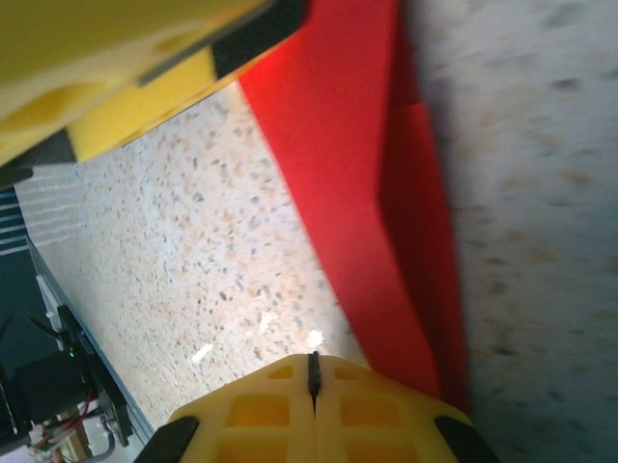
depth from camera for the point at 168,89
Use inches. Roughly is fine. 3 inches.
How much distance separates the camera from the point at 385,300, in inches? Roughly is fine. 3 inches.
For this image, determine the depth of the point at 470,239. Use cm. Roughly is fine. 6 centimeters.
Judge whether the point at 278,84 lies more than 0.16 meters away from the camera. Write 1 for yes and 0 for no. 0
